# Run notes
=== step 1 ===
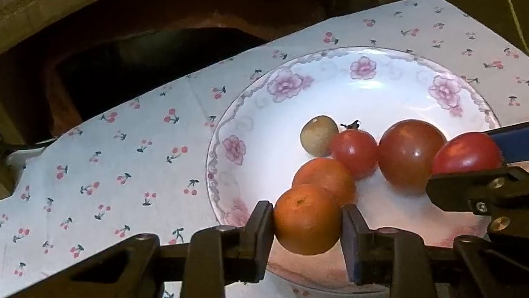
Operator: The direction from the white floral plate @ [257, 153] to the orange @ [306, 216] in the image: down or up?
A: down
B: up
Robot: A
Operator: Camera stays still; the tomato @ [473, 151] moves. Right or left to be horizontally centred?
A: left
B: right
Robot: A
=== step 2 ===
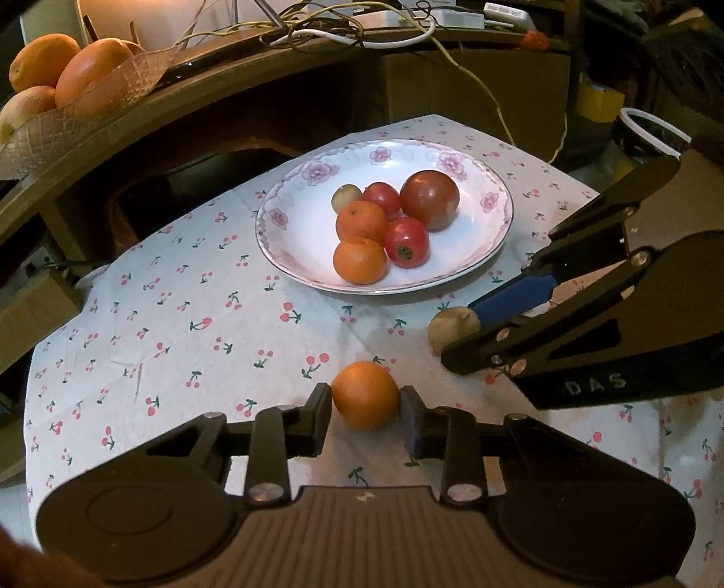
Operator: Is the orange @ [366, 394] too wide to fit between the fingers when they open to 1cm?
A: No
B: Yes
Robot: B
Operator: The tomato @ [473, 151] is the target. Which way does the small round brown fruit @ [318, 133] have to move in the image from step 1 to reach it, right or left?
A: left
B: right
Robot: B
